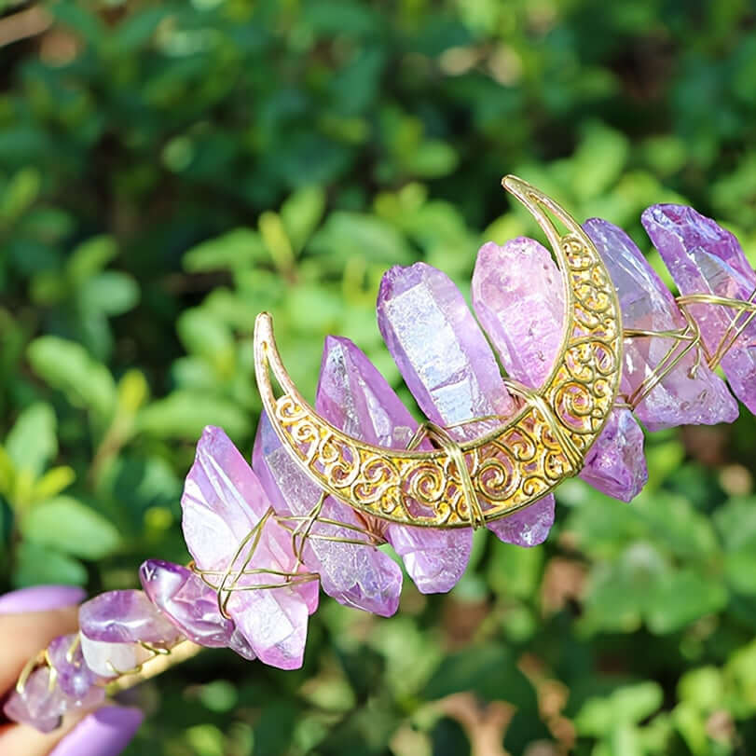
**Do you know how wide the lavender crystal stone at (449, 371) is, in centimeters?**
1.2 centimeters

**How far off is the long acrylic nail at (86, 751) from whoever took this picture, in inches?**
It's roughly 10.3 inches from the lens.

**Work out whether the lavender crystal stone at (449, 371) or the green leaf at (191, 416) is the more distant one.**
The green leaf is deeper.

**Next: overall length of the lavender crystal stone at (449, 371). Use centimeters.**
It's 4.2 centimeters long.

